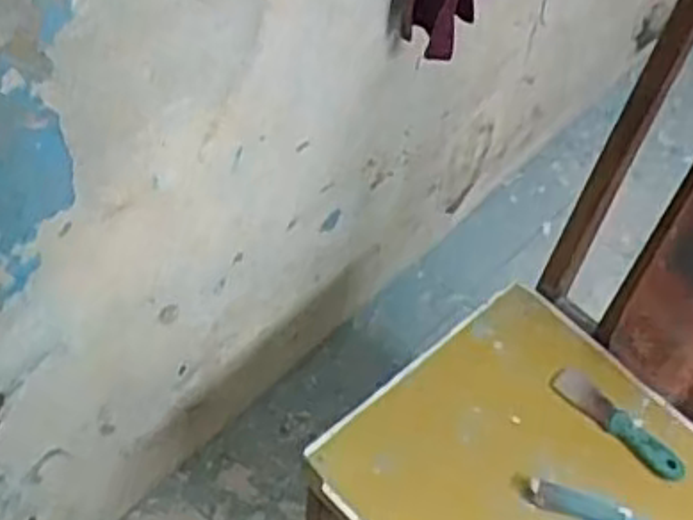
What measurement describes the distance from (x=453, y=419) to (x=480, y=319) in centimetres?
13.9

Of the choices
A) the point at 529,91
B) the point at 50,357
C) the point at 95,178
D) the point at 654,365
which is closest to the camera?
the point at 95,178

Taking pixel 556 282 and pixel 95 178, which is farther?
pixel 556 282

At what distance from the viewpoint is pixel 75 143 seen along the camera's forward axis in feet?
2.937

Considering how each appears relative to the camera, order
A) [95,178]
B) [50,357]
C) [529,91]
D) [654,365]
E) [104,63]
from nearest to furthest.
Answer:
[104,63], [95,178], [50,357], [654,365], [529,91]

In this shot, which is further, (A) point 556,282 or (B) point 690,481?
(A) point 556,282

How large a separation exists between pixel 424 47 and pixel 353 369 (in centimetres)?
61.5

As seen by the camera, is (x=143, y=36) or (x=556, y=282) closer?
(x=143, y=36)

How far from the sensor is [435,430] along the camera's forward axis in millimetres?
1179

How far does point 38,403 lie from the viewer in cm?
112.6

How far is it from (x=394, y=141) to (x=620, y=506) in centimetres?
58.3

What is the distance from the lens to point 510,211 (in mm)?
1881

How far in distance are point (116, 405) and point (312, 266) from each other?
35.8cm

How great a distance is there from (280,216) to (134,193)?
32.2cm

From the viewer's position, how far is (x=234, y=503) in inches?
60.26

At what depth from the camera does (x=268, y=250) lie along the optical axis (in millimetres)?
1337

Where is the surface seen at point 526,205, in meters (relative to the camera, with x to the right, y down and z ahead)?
(0.345, -0.104, 1.903)

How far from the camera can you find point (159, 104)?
3.110 feet

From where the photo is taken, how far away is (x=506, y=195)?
1.883 m

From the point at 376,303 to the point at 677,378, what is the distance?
584 millimetres

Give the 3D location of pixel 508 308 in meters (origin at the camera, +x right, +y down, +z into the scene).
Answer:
(0.206, 0.062, 1.261)

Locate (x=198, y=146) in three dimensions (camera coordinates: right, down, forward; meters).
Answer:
(-0.157, -0.120, 1.049)

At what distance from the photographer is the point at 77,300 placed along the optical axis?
1.069 metres
